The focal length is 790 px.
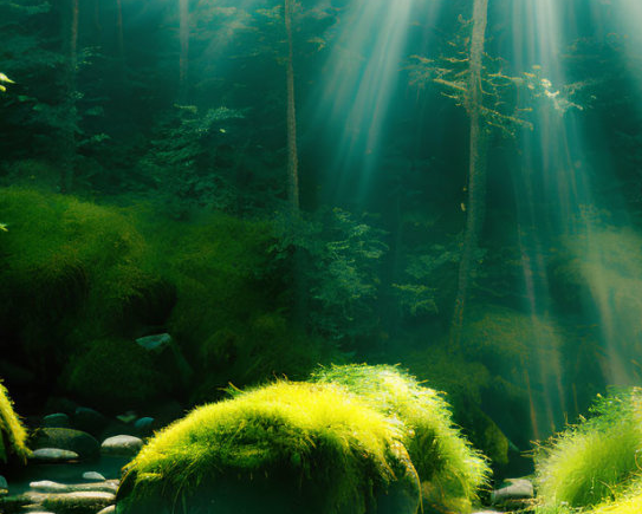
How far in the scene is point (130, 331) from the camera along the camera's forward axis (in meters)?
12.9

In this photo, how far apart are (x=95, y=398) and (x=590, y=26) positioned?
12547 millimetres

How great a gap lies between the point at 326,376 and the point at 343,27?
8.95 meters

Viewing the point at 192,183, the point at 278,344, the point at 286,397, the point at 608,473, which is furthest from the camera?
the point at 192,183

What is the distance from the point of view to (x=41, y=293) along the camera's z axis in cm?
1280

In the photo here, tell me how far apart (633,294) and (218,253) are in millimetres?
7282

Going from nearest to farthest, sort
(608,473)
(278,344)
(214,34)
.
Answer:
(608,473)
(278,344)
(214,34)

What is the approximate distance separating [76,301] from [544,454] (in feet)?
25.1

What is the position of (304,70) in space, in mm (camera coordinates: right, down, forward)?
(-355, -3876, 16612)

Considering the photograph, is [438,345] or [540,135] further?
[540,135]

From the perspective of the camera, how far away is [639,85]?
53.7ft

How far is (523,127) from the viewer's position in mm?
14925

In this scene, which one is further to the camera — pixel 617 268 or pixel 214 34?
pixel 214 34

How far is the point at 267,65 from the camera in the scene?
17.6 metres

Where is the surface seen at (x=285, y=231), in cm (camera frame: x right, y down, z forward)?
(-60, -43, 1322)

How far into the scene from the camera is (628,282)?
551 inches

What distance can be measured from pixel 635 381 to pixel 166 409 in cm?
740

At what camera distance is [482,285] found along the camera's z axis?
14.5 meters

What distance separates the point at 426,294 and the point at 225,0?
8953mm

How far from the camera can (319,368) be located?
12149 mm

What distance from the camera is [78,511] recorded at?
23.7ft

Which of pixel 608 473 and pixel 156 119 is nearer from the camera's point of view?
pixel 608 473

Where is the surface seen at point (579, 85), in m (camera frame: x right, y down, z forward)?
(4.72, -3.12, 14.75)
